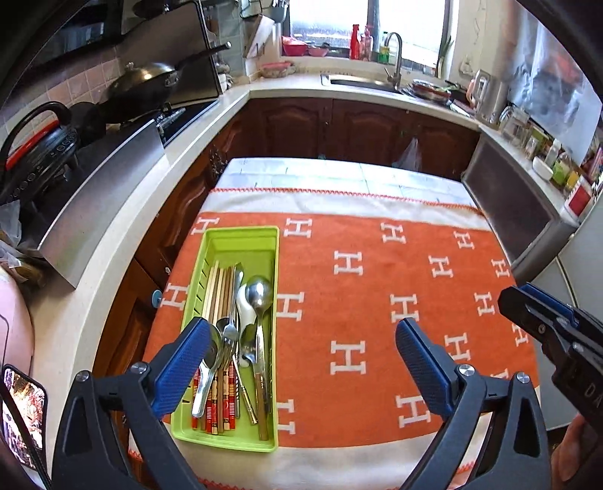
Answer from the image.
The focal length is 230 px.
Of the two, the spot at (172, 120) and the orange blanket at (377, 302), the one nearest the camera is the orange blanket at (377, 302).
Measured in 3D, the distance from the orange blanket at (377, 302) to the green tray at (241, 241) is 22.7cm.
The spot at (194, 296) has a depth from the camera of 28.3cm.
